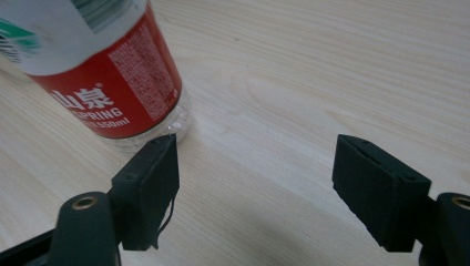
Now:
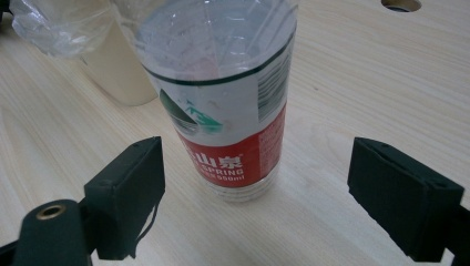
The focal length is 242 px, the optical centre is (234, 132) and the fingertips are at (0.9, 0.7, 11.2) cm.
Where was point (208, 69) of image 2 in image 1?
out of view
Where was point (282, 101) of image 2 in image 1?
[131, 10]
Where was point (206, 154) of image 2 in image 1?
[59, 91]
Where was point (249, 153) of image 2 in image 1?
[112, 83]
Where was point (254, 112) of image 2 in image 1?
[73, 13]
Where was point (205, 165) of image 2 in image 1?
[74, 110]
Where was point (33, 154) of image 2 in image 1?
out of view
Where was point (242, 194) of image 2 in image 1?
[141, 146]
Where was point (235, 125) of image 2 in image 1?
[57, 36]
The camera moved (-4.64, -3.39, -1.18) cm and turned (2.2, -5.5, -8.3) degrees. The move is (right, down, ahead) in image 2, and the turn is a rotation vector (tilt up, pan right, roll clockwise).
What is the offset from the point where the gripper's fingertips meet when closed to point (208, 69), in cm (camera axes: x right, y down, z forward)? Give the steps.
In image 1: out of view, so can't triangulate
Depth by eye ≈ 8.2 cm
Right of the camera = (x − centre x) × depth ÷ focal length = (208 − 234) × 8.2 ÷ 242 = -0.9 cm
Down from the camera = (y − centre y) × depth ÷ focal length = (69 − 132) × 8.2 ÷ 242 = -2.1 cm
Offset = (right, down, depth) − fingertips = (-0.9, -2.1, 8.2) − (0.9, 0.7, 11.2) = (-1.8, -2.8, -3.0) cm
Would closing now pinch that exact spot? no
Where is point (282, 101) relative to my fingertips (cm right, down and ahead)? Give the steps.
In image 1: (131, 10)
Lens distortion: small
With the camera's turn undone = (131, 10) rotated by (-2.2, 5.5, 8.3) degrees = (176, 14)
Disparity in x = 176 − 282 = -106 px
Pixels from centre = 176 − 234 = -58 px
Depth = (focal length × move right − pixels from centre × move ahead) ÷ disparity = (242 × (-4.64) − (-58) × (-1.18)) ÷ (-106) = (-1122.88 − 68.44) ÷ (-106) = -1191.32 ÷ (-106) = 11.2 cm
Right of the camera = (x − centre x) × depth ÷ focal length = (282 − 234) × 11.2 ÷ 242 = 2.2 cm
Down from the camera = (y − centre y) × depth ÷ focal length = (101 − 132) × 11.2 ÷ 242 = -1.4 cm
Offset = (right, down, depth) − fingertips = (2.2, -1.4, 11.2) − (0.9, 0.7, 11.2) = (1.3, -2.1, 0.0) cm
Would closing now pinch that exact spot? no
